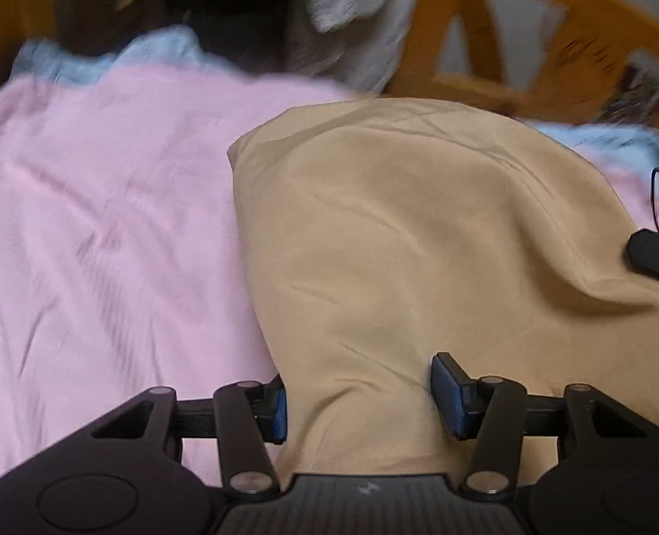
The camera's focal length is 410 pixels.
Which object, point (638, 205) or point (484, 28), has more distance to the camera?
point (484, 28)

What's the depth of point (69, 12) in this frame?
46.1cm

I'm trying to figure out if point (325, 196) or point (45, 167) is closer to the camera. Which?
point (325, 196)

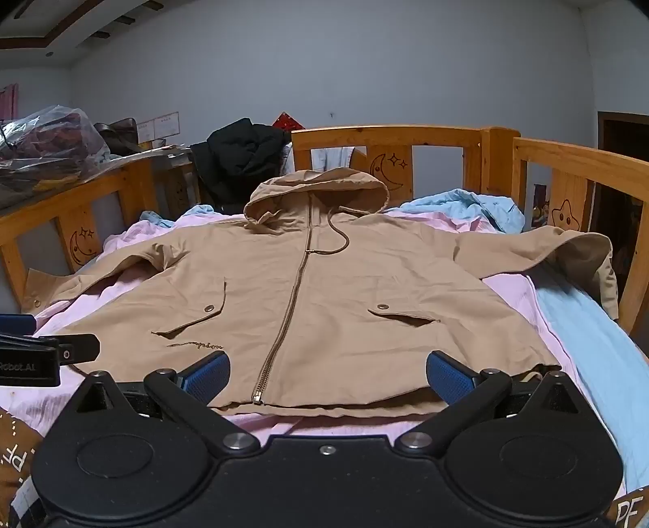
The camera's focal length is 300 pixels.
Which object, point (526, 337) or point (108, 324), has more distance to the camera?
point (108, 324)

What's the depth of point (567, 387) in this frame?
6.6cm

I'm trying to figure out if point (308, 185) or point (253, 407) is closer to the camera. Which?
point (253, 407)

